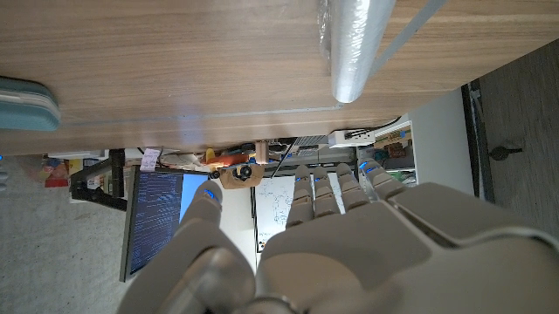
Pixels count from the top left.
Q1. camera-to-surface at [242, 236] minus camera-to-surface at [73, 294]?
A1. Approx. 127.0 centimetres.

Q2. For this image, determine the depth of the surface at [199, 60].
A2. Approx. 23.7 centimetres.

Q3. How far off is the surface at [377, 78] from whoever took this picture?
A3. Approx. 31.5 centimetres.

Q4. Quick one: the surface at [148, 213] nearer the lens than the surface at [123, 12]? Reply YES or NO.
A4. NO.

Q5. Could you estimate how far the surface at [130, 78] is from the camera?
A5. Approx. 26.3 centimetres.

Q6. What is the distance between the surface at [377, 78] and the surface at [73, 294], measured point to point?
A6. Approx. 170.1 centimetres.

